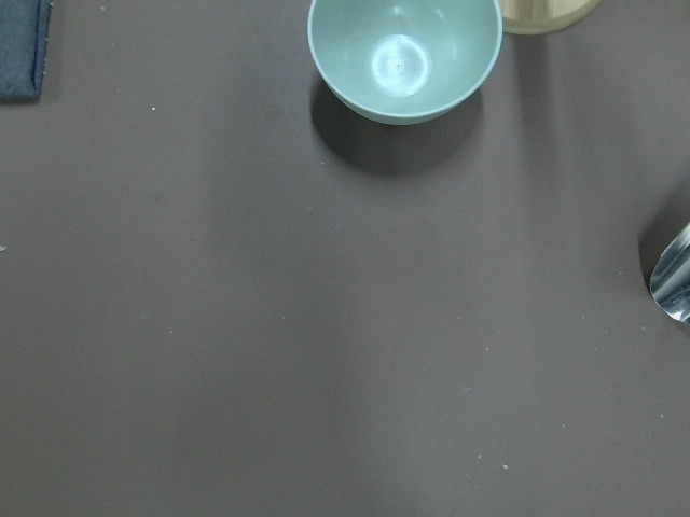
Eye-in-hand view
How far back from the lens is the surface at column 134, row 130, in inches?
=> About 15.7 inches.
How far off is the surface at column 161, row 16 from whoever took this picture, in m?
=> About 0.412 metres.
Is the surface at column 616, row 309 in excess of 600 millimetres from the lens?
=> No.
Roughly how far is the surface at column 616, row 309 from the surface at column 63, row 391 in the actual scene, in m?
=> About 0.414 metres.
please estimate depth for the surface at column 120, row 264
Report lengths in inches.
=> About 15.1 inches.
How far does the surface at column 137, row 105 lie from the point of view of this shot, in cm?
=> About 40.2 centimetres.
